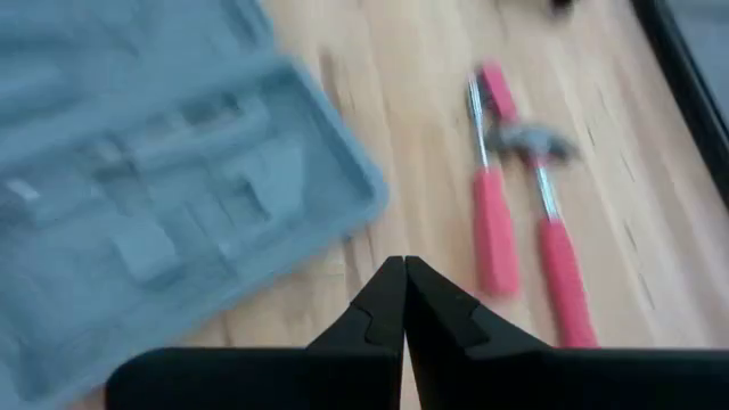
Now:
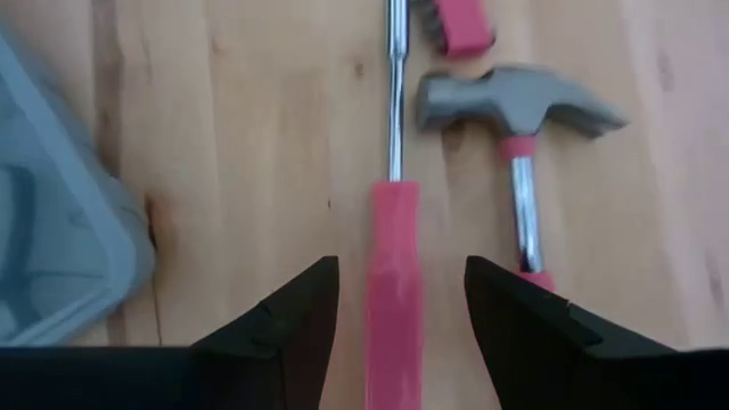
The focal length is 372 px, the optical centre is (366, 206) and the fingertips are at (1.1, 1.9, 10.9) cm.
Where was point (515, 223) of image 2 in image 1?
[541, 197]
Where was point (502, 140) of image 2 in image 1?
[530, 159]
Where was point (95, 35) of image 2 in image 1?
[325, 85]
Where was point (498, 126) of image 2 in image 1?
[528, 152]
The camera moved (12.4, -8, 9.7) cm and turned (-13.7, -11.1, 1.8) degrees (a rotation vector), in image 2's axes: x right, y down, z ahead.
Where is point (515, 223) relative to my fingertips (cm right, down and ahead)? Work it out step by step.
In image 1: (541, 197)
Lens distortion: small
Corrected for the turn = (541, 197) rotated by (13.7, 11.1, -1.8) degrees = (647, 91)
Shift in x = 647 - 515 = 132 px
Pixels from centre = 647 - 366 = 281 px
Depth = (focal length * move right - pixels from centre * move ahead) / shift = (372 * 12.4 - 281 * 9.7) / 132 = (4612.8 - 2725.7) / 132 = 1887.1 / 132 = 14.3 cm
Right of the camera = (x - centre x) * depth / focal length = (515 - 366) * 14.3 / 372 = 5.7 cm
Down from the camera = (y - centre y) * depth / focal length = (223 - 206) * 14.3 / 372 = 0.7 cm
Offset = (right, down, depth) - fingertips = (5.7, 0.7, 14.3) - (1.1, 1.9, 10.9) = (4.6, -1.2, 3.4) cm
Between the fingers? no
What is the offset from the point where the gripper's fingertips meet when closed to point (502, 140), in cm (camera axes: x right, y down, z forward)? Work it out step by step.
In image 1: (530, 159)
Lens distortion: small
Corrected for the turn = (530, 159) rotated by (13.7, 11.1, -1.8) degrees = (638, 44)
Shift in x = 638 - 502 = 136 px
Pixels from centre = 638 - 366 = 272 px
Depth = (focal length * move right - pixels from centre * move ahead) / shift = (372 * 12.4 - 272 * 9.7) / 136 = (4612.8 - 2638.4) / 136 = 1974.4 / 136 = 14.5 cm
Right of the camera = (x - centre x) * depth / focal length = (502 - 366) * 14.5 / 372 = 5.3 cm
Down from the camera = (y - centre y) * depth / focal length = (140 - 206) * 14.5 / 372 = -2.6 cm
Offset = (right, down, depth) - fingertips = (5.3, -2.6, 14.5) - (1.1, 1.9, 10.9) = (4.2, -4.5, 3.6) cm
Between the fingers? no
